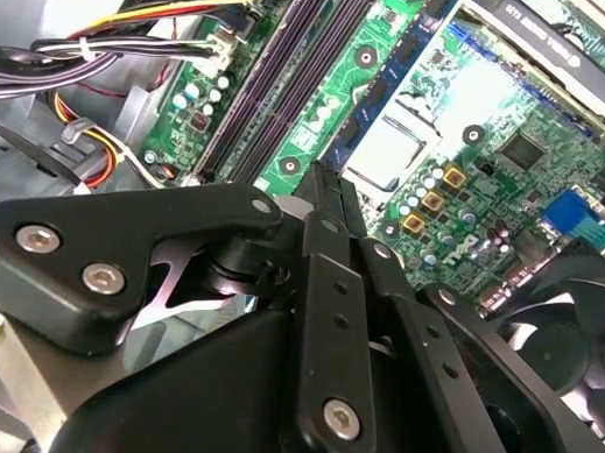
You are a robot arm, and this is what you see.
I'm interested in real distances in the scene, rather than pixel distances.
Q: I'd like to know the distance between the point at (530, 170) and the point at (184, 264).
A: ~237 mm
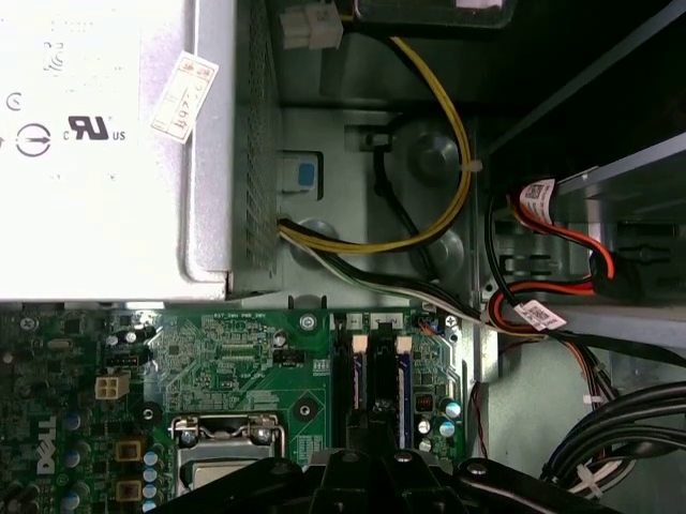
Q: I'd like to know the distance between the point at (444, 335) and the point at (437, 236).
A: ~57 mm
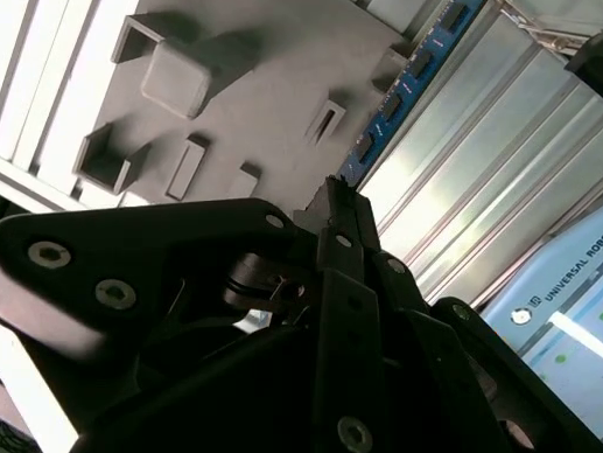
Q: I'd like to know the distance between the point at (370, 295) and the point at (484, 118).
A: ~296 mm
